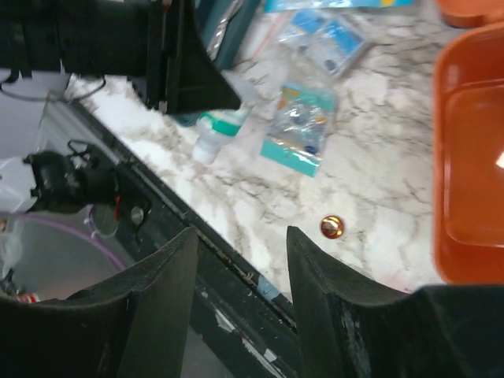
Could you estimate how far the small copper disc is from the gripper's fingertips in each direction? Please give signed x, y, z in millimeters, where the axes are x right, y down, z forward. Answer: (93, 19, 198)
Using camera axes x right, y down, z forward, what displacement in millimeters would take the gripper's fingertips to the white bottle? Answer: (-30, -86, 170)
